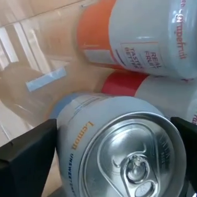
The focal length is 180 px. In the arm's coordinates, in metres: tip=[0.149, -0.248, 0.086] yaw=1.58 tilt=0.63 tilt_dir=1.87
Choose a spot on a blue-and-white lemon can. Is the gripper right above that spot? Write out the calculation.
Blue-and-white lemon can: at (125, 148)
Spot straight below the gripper: (112, 129)
Offset right in the picture: about -0.013 m, after correcting for the viewing angle (in raw pixels, the point is right of the landing spot)
Offset up in the picture: about 0.002 m
Picture right, in the arm's axes = (cos(yaw), sin(yaw)) = (cos(1.58), sin(1.58)) = (-0.009, 1.000)
Picture up, in the arm's axes = (-sin(yaw), cos(yaw)) = (-1.000, -0.009)
Move = offset right * picture right + offset up * picture up = -0.013 * (-0.009, 1.000) + 0.002 * (-1.000, -0.009) = (-0.002, -0.013) m
New position = tip + move = (0.149, -0.248) + (-0.002, -0.013) = (0.147, -0.261) m
Length of the move = sqrt((-0.002)^2 + (-0.013)^2) = 0.013 m
Lined up (within 0.02 m)? 0.013 < 0.02, so yes
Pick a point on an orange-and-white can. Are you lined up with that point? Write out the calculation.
Orange-and-white can: at (142, 38)
Spot straight below the gripper: (112, 129)
Offset right in the picture: about 0.031 m
Offset up in the picture: about 0.057 m
Picture right, in the arm's axes = (cos(yaw), sin(yaw)) = (cos(1.58), sin(1.58)) = (-0.009, 1.000)
Picture up, in the arm's axes = (-sin(yaw), cos(yaw)) = (-1.000, -0.009)
Move = offset right * picture right + offset up * picture up = 0.031 * (-0.009, 1.000) + 0.057 * (-1.000, -0.009) = (-0.057, 0.030) m
New position = tip + move = (0.149, -0.248) + (-0.057, 0.030) = (0.092, -0.218) m
Length of the move = sqrt((-0.057)^2 + 0.030^2) = 0.064 m
Lined up (within 0.02 m)? 0.064 >= 0.02, so no
